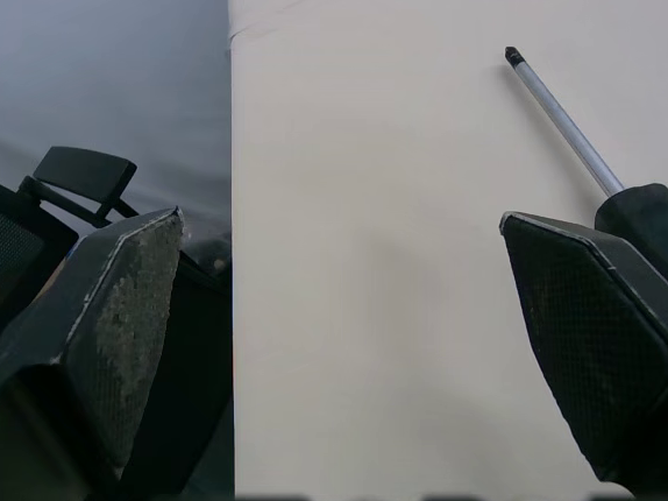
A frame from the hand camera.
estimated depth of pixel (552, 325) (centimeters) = 8
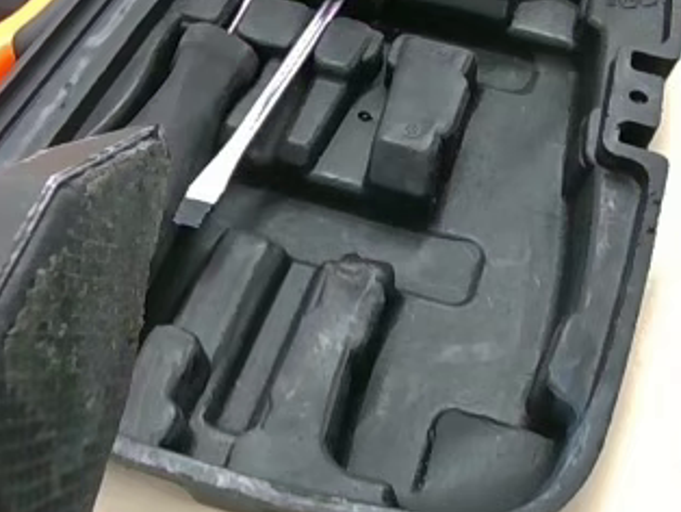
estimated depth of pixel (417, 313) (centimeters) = 20
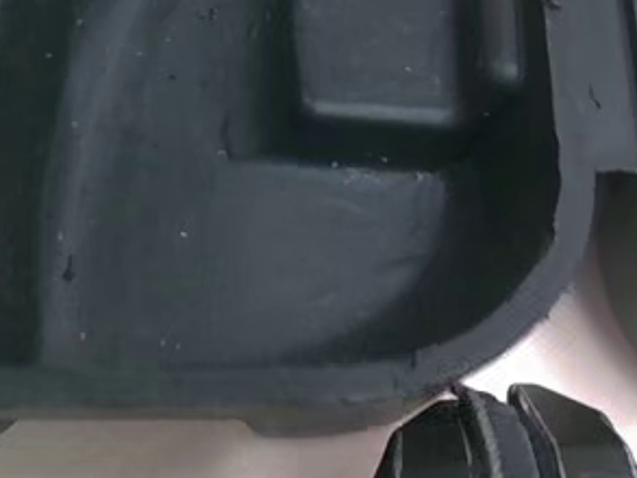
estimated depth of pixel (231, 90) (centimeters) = 12
